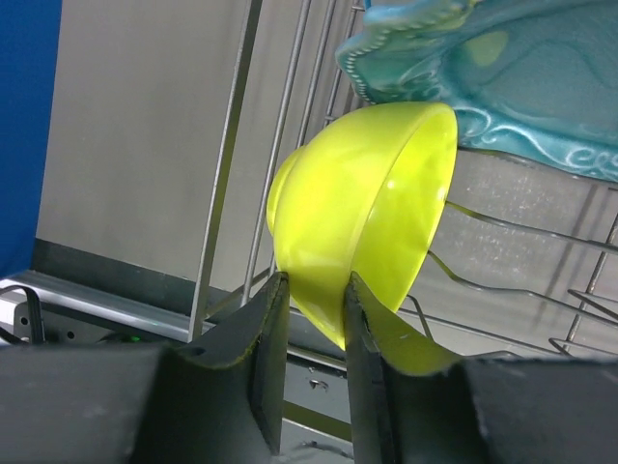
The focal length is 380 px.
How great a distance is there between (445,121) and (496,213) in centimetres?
9.7

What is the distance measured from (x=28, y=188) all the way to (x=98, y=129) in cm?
6.8

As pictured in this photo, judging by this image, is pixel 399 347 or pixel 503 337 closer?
pixel 399 347

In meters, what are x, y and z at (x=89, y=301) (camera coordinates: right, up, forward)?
(-0.172, -0.052, 0.286)

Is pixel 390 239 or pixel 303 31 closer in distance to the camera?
pixel 390 239

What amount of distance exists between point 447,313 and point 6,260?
0.316 m

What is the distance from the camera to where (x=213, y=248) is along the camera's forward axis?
0.264 metres

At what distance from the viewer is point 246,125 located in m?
0.244

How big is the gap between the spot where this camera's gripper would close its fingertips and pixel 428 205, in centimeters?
8.3

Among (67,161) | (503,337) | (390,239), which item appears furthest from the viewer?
(67,161)

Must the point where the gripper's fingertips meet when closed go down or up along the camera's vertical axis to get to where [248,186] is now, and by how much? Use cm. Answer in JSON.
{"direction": "up", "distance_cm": 5.0}

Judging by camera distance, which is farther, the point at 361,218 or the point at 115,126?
the point at 115,126

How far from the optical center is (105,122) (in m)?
0.257

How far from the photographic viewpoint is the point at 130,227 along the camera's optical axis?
0.889ft

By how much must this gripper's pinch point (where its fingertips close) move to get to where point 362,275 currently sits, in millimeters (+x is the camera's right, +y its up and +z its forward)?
(22, -1, 31)

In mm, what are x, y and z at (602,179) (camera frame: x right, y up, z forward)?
(169, 31, 218)

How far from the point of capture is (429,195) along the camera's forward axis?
195 millimetres

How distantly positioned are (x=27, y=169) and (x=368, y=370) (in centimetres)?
29.2

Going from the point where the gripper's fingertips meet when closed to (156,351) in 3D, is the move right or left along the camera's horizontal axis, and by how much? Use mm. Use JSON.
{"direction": "left", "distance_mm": 17}

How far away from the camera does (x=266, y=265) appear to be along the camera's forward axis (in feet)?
0.860

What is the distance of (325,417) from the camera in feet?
0.910

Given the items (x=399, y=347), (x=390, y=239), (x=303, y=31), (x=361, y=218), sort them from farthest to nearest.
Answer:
(x=303, y=31), (x=390, y=239), (x=361, y=218), (x=399, y=347)

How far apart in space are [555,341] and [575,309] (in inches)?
0.96

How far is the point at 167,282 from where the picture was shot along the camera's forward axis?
0.914 feet

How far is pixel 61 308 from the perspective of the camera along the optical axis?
0.949 feet

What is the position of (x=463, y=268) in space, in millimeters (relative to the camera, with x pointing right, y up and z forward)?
(97, -23, 243)

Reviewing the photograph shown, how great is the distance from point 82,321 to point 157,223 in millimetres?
100
